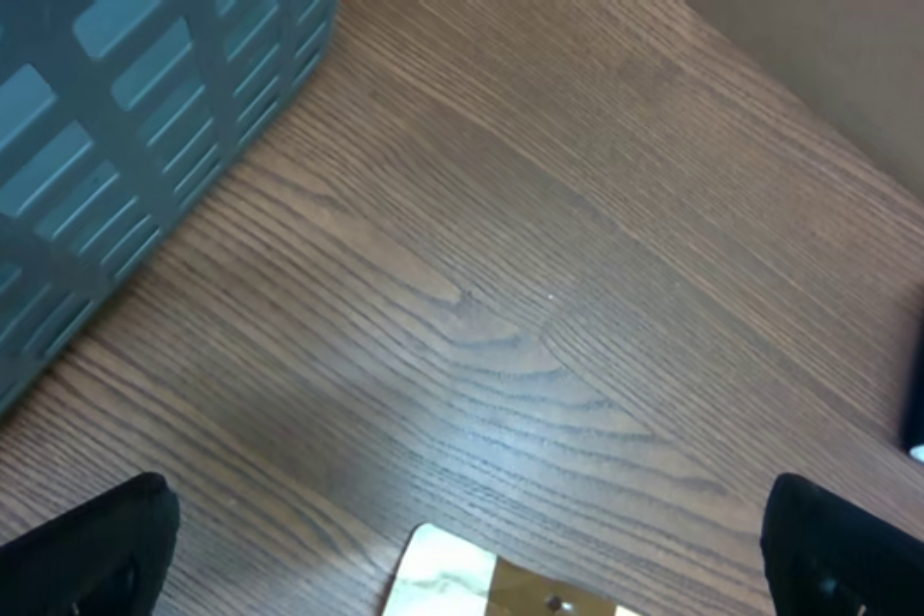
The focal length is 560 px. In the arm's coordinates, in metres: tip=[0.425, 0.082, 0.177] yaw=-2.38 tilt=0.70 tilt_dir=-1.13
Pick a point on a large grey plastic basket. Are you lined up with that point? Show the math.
Large grey plastic basket: at (93, 103)
Going straight down, the gripper lands at: (363, 450)
Error right in the picture ≈ -0.078 m
Error up in the picture ≈ 0.086 m
Picture right, in the arm's axes = (cos(yaw), sin(yaw)) = (cos(-2.38), sin(-2.38)) = (-0.724, -0.690)
Picture up, in the arm's axes = (-sin(yaw), cos(yaw)) = (0.690, -0.724)
Move = error right · picture right + error up · picture up = -0.078 · (-0.724, -0.690) + 0.086 · (0.690, -0.724) = (0.116, -0.008) m
Target = tip + move = (0.425, 0.082) + (0.116, -0.008) = (0.541, 0.074) m
Distance to move = √(0.116² + (-0.008)²) = 0.116 m
Lined up (within 0.02 m)? 0.116 ≥ 0.02, so no
